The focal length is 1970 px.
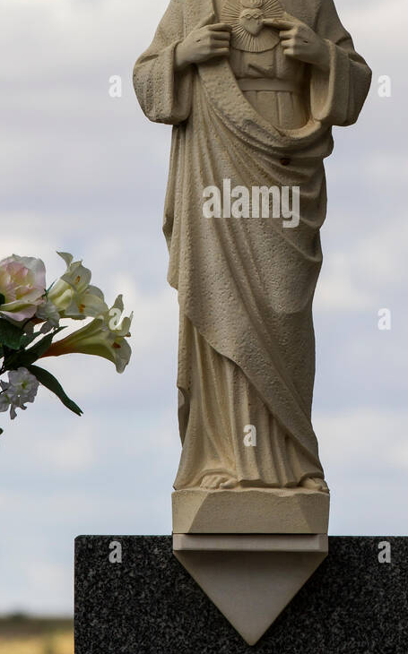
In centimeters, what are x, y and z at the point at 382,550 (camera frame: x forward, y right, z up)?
(780, 70, -88)

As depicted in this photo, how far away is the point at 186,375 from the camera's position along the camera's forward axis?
8027 millimetres

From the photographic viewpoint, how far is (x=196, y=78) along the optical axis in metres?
8.11

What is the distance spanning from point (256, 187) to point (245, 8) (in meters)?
0.77

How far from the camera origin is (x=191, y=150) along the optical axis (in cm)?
807

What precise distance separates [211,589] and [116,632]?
1.36 ft

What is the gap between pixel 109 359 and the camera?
8181 millimetres

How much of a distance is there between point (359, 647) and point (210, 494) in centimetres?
84

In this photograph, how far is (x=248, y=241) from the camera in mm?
7986

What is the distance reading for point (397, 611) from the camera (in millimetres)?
7783

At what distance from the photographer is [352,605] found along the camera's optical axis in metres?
7.79

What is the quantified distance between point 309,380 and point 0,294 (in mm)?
1297

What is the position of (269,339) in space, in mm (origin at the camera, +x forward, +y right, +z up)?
(7923, 263, -49)

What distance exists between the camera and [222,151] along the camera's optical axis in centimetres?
802

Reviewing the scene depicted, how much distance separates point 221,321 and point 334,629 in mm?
1301

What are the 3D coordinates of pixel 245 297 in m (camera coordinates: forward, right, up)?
(7.93, 0.17, 0.12)

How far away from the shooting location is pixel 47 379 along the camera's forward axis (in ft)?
26.3

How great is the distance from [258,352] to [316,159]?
857 millimetres
